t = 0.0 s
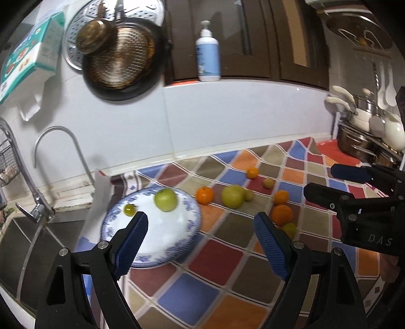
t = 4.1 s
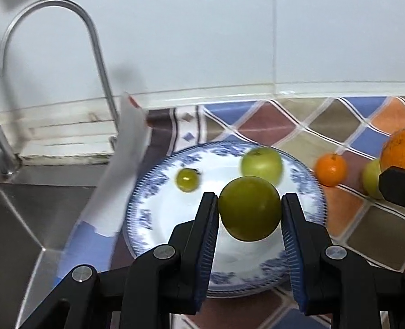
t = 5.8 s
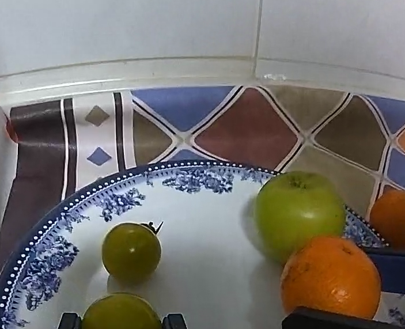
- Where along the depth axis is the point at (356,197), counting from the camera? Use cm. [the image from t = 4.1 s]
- 28.8 centimetres
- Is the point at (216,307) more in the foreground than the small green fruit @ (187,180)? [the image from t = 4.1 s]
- yes
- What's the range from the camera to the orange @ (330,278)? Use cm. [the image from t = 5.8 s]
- 11.3 centimetres
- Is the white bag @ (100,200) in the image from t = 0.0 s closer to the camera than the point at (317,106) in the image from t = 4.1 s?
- yes
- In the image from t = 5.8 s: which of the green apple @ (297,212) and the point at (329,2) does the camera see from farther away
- the point at (329,2)
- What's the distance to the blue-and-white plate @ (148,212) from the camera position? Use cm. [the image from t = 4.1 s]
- 30.9 centimetres
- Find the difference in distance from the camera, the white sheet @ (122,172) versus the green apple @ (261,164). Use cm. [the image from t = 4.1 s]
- 4.9 centimetres
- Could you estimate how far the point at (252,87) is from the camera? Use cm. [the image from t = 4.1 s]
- 41.4 centimetres
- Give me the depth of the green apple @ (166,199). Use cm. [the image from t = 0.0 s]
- 30.7 centimetres
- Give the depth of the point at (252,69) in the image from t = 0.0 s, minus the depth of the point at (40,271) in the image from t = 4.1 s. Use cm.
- 12.9 centimetres
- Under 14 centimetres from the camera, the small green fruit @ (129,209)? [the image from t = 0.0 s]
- no
